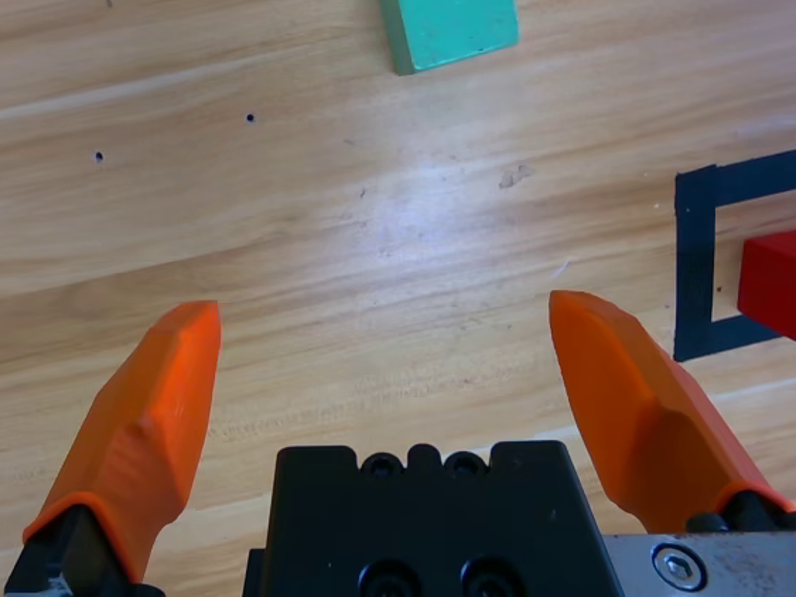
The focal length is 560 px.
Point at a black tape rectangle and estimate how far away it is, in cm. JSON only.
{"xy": [696, 261], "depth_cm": 27.8}
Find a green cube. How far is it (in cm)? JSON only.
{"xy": [448, 2], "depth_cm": 19.1}
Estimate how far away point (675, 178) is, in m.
0.263
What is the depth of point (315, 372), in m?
0.281
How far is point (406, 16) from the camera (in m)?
0.192
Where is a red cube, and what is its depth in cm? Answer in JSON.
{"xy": [774, 283], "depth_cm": 26.5}
